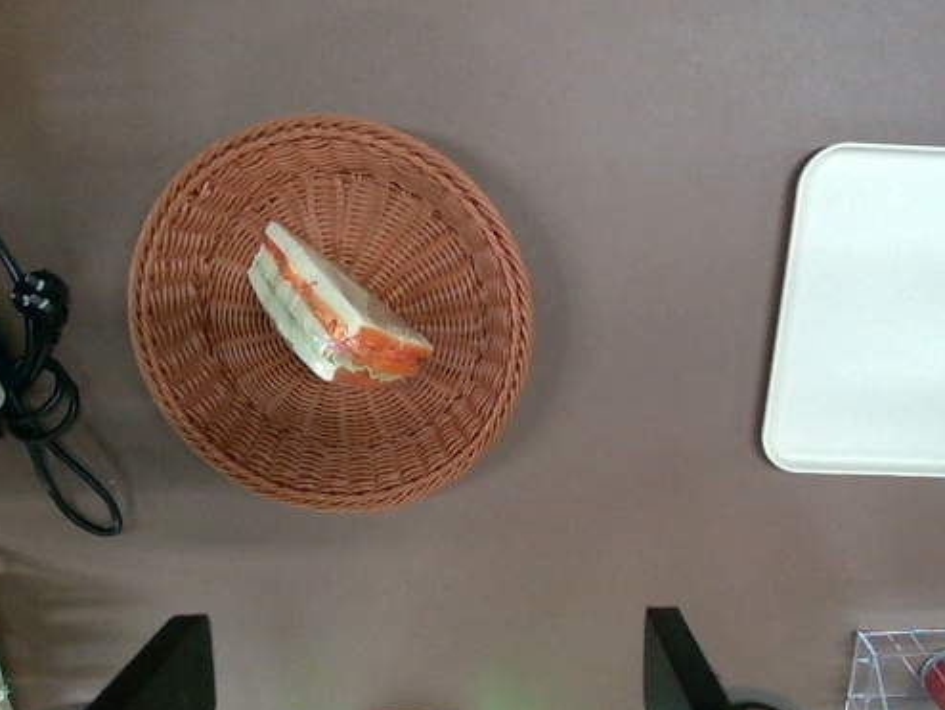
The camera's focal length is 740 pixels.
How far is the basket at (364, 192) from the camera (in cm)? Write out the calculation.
Physical size ~ 29.2 cm
Edge pixels: (131, 313), (530, 313)
Size in the image = 530 - 131 = 399 px
Distance = focal length * physical size / size in the image = 740 * 29.2 / 399 = 54.2 cm
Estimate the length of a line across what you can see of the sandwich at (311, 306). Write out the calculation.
Physical size ~ 14.1 cm
Edge pixels: (253, 260), (400, 379)
Size in the image = sqrt((400 - 253)**2 + (379 - 260)**2) = 189 px
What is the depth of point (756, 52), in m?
0.540
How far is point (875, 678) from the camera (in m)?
0.686
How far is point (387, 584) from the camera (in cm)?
66.1
